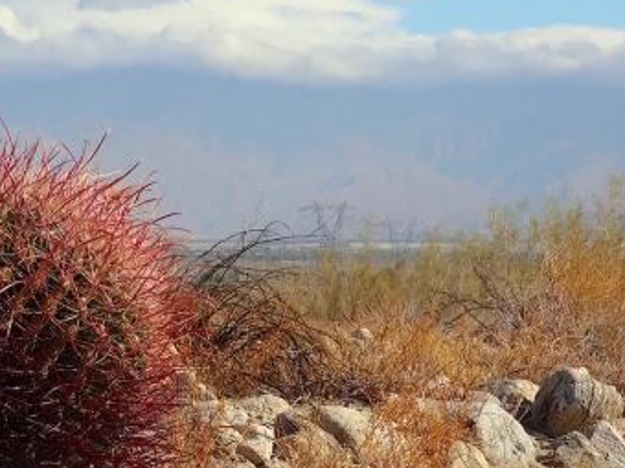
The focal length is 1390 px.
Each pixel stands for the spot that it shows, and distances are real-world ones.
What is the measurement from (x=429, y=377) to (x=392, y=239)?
1425 cm

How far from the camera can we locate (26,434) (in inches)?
205

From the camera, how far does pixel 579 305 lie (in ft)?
51.5

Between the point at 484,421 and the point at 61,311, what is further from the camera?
the point at 484,421

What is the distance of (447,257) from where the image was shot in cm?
2530

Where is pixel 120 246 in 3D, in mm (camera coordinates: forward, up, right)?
(5293, -50, -738)

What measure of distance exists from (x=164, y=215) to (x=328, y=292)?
16660 mm

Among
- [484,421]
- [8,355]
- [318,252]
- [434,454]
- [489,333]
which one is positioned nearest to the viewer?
[8,355]

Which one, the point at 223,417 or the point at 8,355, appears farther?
the point at 223,417

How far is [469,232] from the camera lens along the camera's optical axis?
25775mm

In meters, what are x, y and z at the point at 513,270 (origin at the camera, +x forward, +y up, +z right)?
(19.28, -0.50, 2.76)

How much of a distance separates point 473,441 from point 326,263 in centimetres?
1325

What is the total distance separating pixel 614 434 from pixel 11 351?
22.3ft

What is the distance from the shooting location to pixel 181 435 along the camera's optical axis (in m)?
6.42

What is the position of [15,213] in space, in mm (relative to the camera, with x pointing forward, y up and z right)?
(5257, 77, -1138)

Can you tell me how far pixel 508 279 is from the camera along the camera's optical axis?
18040 mm

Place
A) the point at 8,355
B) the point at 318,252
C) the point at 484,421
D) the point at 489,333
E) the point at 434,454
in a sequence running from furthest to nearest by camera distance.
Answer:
the point at 318,252 > the point at 489,333 > the point at 484,421 > the point at 434,454 > the point at 8,355

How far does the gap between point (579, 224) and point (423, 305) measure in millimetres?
2516

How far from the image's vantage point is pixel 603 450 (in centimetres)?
1060

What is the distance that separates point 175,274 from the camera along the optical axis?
586 centimetres

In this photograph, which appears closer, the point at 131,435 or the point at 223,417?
the point at 131,435

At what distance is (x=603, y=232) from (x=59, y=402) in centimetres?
1456

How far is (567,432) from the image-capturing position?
11.4 metres
